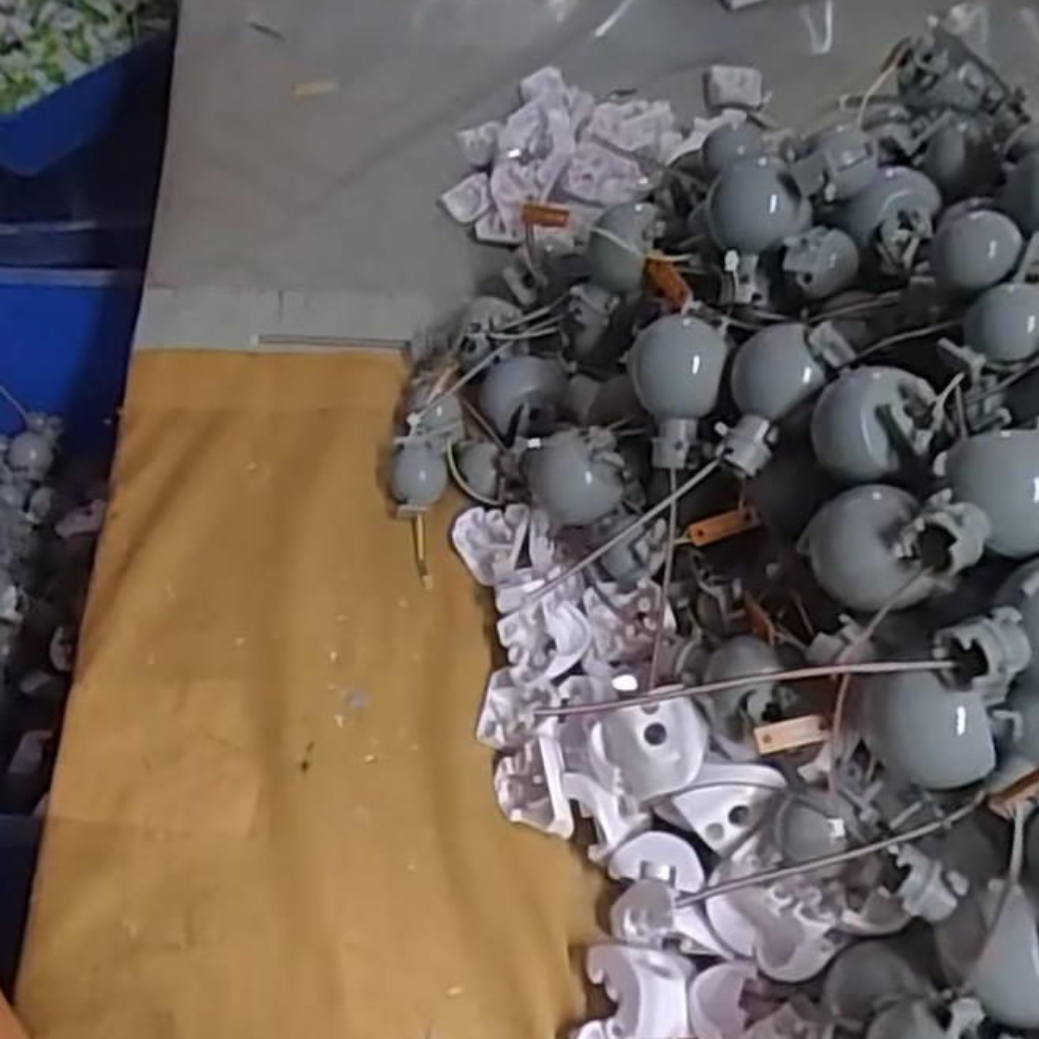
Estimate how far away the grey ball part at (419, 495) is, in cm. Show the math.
Edges: (454, 392), (416, 569)
Physical size ≈ 7.6 cm
Size in pixels = √((454 − 416)² + (569 − 392)²) = 181 px
Focal length ≈ 1060 px
Distance from the camera = focal length × physical size ÷ size in pixels = 1060 × 7.6 ÷ 181 = 44.5 cm
